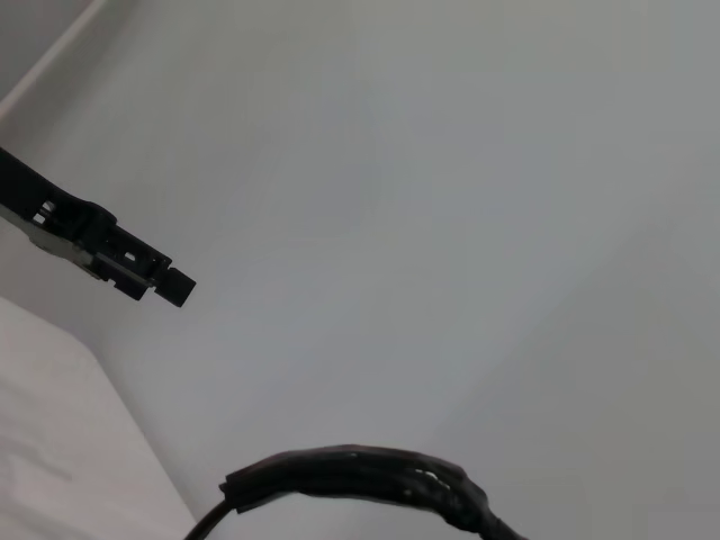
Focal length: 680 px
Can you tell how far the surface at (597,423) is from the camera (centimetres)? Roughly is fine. Maybe 46 centimetres.
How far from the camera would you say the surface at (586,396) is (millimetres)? Around 471 millimetres.
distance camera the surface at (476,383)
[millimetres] About 518 millimetres from the camera.
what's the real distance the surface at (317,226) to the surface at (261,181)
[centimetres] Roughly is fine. Close to 11 centimetres.
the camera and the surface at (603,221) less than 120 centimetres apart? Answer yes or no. yes
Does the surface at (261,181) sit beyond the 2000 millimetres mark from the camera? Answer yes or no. no
